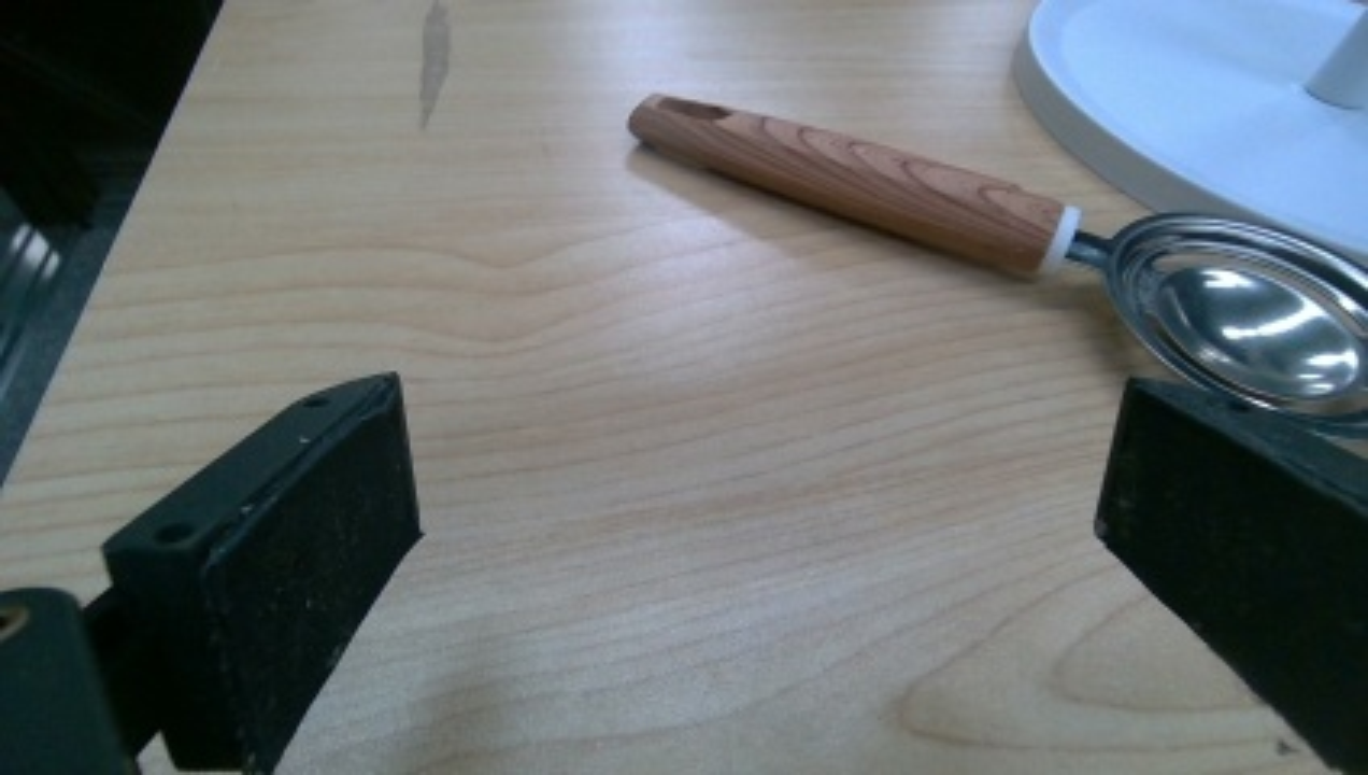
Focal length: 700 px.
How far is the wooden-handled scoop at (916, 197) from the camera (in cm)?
18.6
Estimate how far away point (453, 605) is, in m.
0.12
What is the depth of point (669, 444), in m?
0.14
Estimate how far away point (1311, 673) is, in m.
0.07
